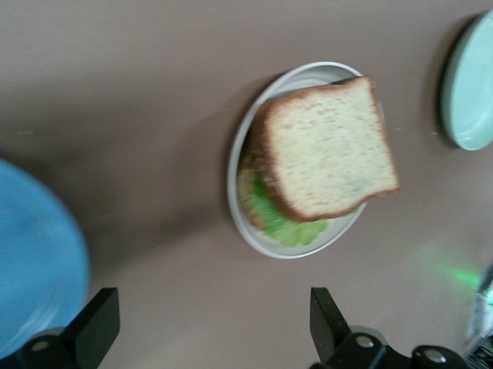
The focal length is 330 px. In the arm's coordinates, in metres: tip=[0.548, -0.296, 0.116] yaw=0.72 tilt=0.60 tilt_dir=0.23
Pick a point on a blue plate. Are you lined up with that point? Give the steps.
Blue plate: at (7, 251)
Going straight down, the gripper lands at: (143, 202)
Error right in the picture ≈ -0.098 m
Error up in the picture ≈ -0.010 m
Picture right, in the arm's axes = (cos(yaw), sin(yaw)) = (cos(0.72), sin(0.72)) = (0.752, 0.659)
Picture up, in the arm's axes = (-sin(yaw), cos(yaw)) = (-0.659, 0.752)
Move = error right × picture right + error up × picture up = -0.098 × (0.752, 0.659) + (-0.010) × (-0.659, 0.752) = (-0.067, -0.072) m
New position = tip + move = (0.548, -0.296) + (-0.067, -0.072) = (0.481, -0.368) m
Length of the move = √((-0.067)² + (-0.072)²) = 0.098 m
Lined up (within 0.02 m)? 0.098 ≥ 0.02, so no
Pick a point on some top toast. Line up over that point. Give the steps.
Top toast: at (326, 147)
Going straight down, the gripper lands at: (143, 202)
Error right in the picture ≈ 0.139 m
Error up in the picture ≈ 0.038 m
Picture right, in the arm's axes = (cos(yaw), sin(yaw)) = (cos(0.72), sin(0.72)) = (0.752, 0.659)
Picture up, in the arm's axes = (-sin(yaw), cos(yaw)) = (-0.659, 0.752)
Move = error right × picture right + error up × picture up = 0.139 × (0.752, 0.659) + 0.038 × (-0.659, 0.752) = (0.079, 0.120) m
New position = tip + move = (0.548, -0.296) + (0.079, 0.120) = (0.627, -0.176) m
Length of the move = √(0.079² + 0.120²) = 0.144 m
Lined up to begin with (within 0.02 m)? 0.144 ≥ 0.02, so no
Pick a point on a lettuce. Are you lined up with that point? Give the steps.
Lettuce: at (293, 229)
Going straight down, the gripper lands at: (143, 202)
Error right in the picture ≈ 0.131 m
Error up in the picture ≈ -0.051 m
Picture right, in the arm's axes = (cos(yaw), sin(yaw)) = (cos(0.72), sin(0.72)) = (0.752, 0.659)
Picture up, in the arm's axes = (-sin(yaw), cos(yaw)) = (-0.659, 0.752)
Move = error right × picture right + error up × picture up = 0.131 × (0.752, 0.659) + (-0.051) × (-0.659, 0.752) = (0.132, 0.048) m
New position = tip + move = (0.548, -0.296) + (0.132, 0.048) = (0.680, -0.248) m
Length of the move = √(0.132² + 0.048²) = 0.140 m
Lined up (within 0.02 m)? 0.140 ≥ 0.02, so no
